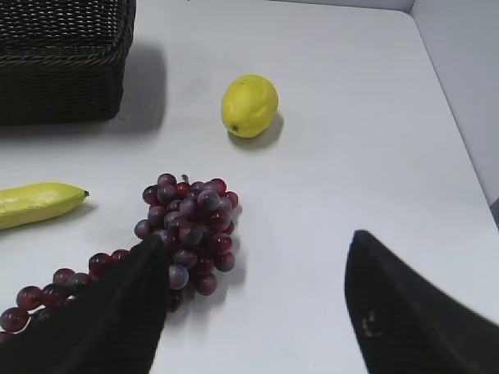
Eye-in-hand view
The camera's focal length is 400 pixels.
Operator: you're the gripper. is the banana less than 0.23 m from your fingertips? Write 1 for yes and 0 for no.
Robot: 0
